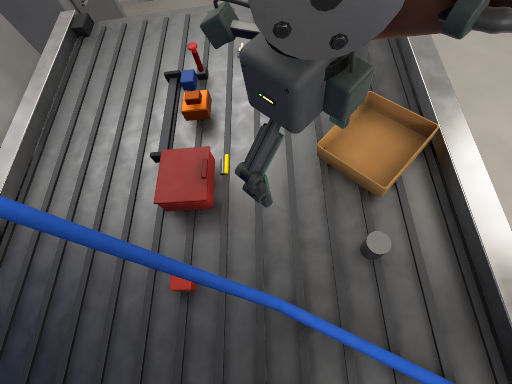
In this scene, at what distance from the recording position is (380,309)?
52.4 centimetres

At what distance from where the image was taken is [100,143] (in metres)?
0.79

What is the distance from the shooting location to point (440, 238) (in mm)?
562

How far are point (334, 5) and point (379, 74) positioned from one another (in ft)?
2.60

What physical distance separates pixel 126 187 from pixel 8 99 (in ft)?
7.16

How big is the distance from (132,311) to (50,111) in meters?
0.70

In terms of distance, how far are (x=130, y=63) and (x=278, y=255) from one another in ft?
2.61

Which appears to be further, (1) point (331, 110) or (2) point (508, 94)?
(2) point (508, 94)

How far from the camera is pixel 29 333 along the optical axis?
0.59m

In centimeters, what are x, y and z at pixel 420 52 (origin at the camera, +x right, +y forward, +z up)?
(42.0, 70.7, 35.7)

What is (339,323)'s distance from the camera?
0.52 m

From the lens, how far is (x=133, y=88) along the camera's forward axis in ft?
2.83

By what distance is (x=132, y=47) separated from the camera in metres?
0.95

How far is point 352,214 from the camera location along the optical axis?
60.7cm

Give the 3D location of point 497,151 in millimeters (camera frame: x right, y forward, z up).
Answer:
(1322, 1514, 222)

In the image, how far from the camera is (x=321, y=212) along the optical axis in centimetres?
61.8

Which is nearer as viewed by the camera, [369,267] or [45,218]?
[45,218]

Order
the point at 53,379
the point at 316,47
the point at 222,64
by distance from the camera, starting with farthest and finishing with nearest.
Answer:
the point at 222,64, the point at 53,379, the point at 316,47

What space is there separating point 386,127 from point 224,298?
54.4 cm

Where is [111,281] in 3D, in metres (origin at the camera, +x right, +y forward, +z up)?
(-0.321, 0.615, -0.199)

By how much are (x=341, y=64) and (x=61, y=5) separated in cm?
180.7

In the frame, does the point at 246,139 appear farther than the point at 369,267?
Yes

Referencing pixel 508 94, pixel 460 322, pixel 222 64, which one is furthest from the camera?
pixel 508 94
